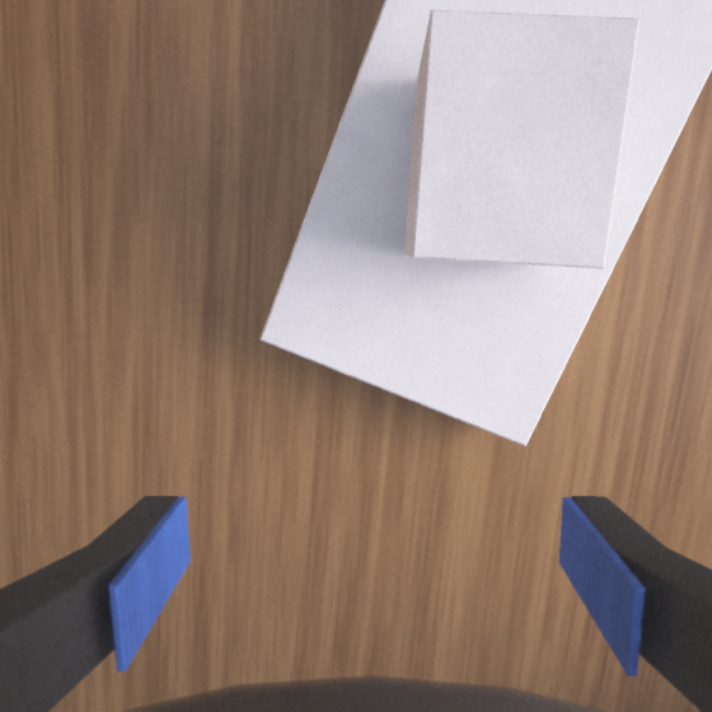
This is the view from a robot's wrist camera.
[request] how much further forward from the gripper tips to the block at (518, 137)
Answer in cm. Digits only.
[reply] 3.3
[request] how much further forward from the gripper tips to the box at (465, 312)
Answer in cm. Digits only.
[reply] 8.8
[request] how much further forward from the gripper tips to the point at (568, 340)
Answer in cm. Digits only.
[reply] 8.7
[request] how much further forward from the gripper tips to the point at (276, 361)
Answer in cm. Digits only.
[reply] 11.7
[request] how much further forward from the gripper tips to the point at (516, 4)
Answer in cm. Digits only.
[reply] 8.6
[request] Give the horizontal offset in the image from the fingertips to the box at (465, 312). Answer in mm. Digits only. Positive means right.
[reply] +32
